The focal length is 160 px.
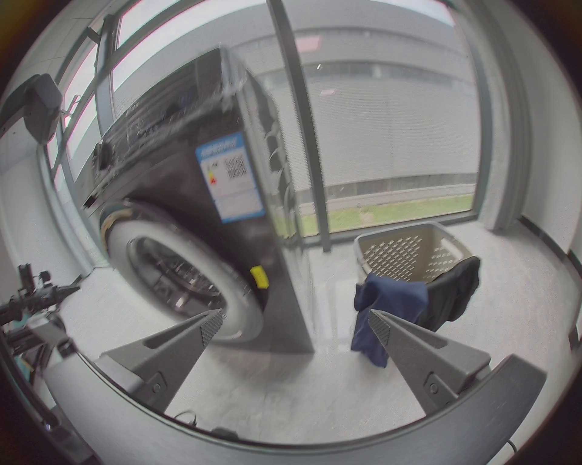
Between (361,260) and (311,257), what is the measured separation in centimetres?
59.3

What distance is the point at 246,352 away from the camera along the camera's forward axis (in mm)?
559

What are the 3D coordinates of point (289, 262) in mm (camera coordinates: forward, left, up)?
(273, 3, -54)

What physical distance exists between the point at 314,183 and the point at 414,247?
0.56 m

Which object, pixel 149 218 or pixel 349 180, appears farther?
pixel 349 180

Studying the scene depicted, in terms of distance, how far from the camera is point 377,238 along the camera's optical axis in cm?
53.5

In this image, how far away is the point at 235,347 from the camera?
558mm

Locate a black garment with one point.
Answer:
(452, 290)

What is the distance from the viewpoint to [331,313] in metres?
0.66

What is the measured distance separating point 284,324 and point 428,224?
63.0 centimetres

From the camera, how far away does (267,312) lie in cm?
34.5

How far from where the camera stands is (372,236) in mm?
530

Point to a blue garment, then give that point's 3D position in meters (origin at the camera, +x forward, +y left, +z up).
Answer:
(387,302), at (0.313, -0.223, -0.163)

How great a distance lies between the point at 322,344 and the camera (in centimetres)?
54.2

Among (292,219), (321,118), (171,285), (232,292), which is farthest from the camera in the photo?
(321,118)

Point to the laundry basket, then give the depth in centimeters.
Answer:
[398,255], 57.4 centimeters

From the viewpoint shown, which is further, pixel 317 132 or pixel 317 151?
pixel 317 132

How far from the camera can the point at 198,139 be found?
15.9 centimetres

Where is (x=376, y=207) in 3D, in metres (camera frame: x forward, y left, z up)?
(1.019, -0.594, 0.174)

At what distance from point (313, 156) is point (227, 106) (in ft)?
2.18
